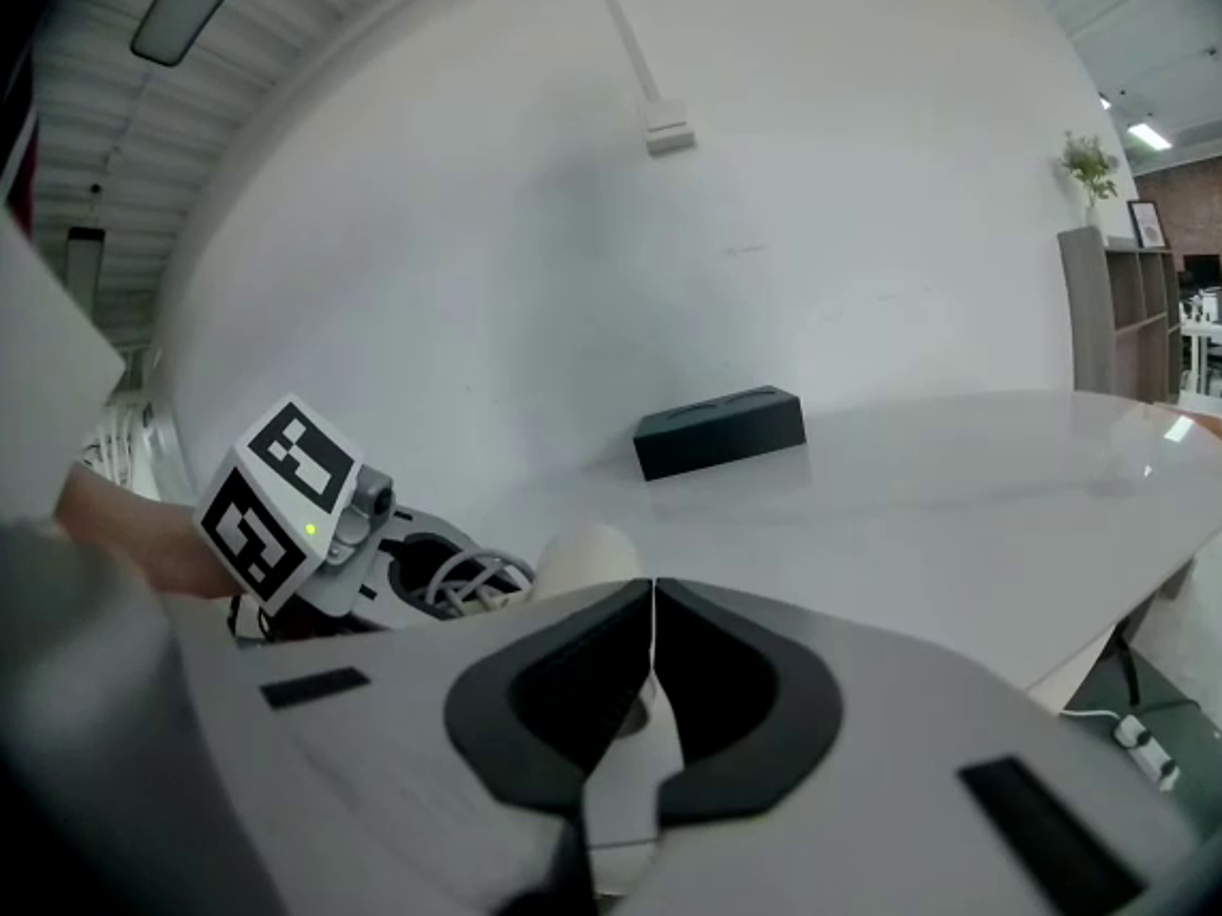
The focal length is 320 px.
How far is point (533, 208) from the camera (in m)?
0.535
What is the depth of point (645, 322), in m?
0.563
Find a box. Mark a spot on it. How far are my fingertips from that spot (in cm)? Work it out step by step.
Where the fingertips would meet: at (630, 564), depth ≈ 10.7 cm
Box: at (722, 431), depth ≈ 44.3 cm
Ahead = object depth - fingertip depth = 44.3 - 10.7 = 33.6 cm
Right of the fingertips ≈ 10.7 cm
Down from the fingertips ≈ -2.7 cm
Total distance = √(ahead² + right² + down²) = √(33.6² + 10.7² + (-2.7)²) = 35.4 cm
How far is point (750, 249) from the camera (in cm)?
52.4
